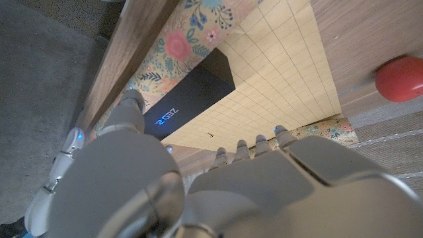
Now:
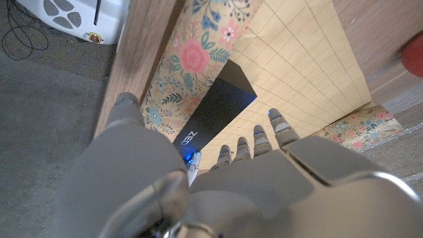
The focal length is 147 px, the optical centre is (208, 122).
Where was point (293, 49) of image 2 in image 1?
[276, 52]
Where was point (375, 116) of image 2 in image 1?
[340, 126]
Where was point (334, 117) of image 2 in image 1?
[307, 120]
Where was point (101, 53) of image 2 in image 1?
[96, 8]
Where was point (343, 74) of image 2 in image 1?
[320, 83]
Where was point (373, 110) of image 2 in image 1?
[340, 121]
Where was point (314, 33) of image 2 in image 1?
[296, 42]
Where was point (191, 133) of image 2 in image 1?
[172, 110]
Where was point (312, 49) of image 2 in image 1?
[293, 55]
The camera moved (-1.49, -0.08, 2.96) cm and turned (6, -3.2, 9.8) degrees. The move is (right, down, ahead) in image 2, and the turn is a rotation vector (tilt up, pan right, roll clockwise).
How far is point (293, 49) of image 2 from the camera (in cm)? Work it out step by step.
In image 1: (276, 52)
Lens distortion: small, but non-square pixels can throw off triangulation
Estimated depth: about 20.4 cm
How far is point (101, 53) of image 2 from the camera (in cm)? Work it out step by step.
In image 1: (96, 8)
Lens distortion: small, but non-square pixels can throw off triangulation
Estimated depth: about 98.9 cm
